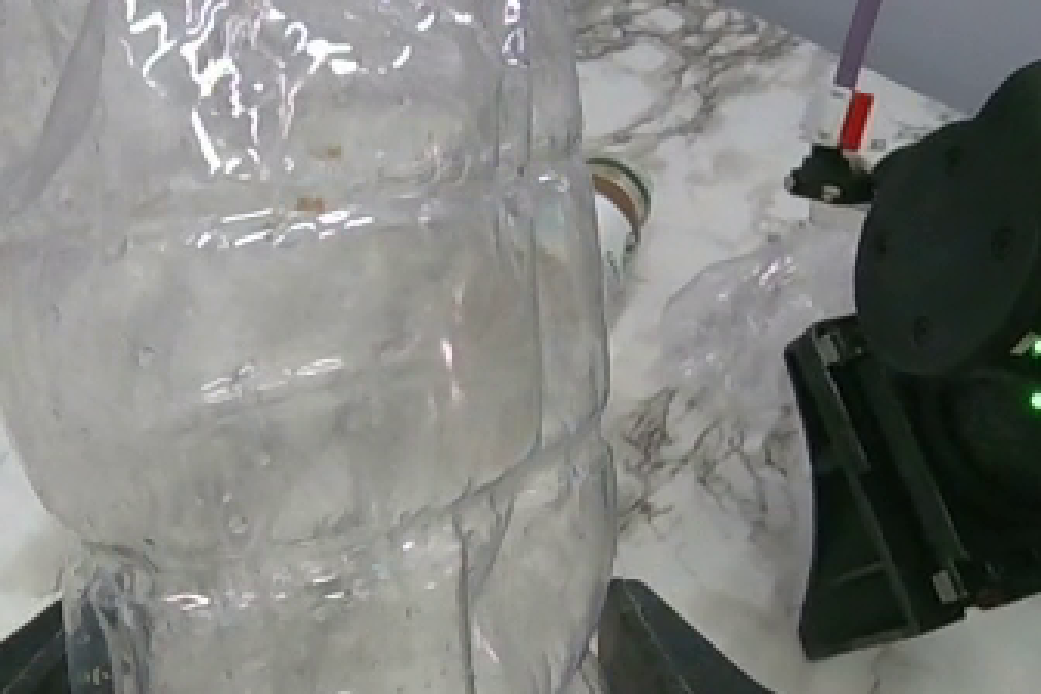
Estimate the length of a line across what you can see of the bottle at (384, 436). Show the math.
True span ≈ 5.6 cm
Opposite edges: (23, 459), (595, 424)
Span in the image = √((595 − 23)² + (459 − 424)²) = 573 px
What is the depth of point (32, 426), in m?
0.11
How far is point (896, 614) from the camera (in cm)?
38.8
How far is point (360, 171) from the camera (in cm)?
10.8
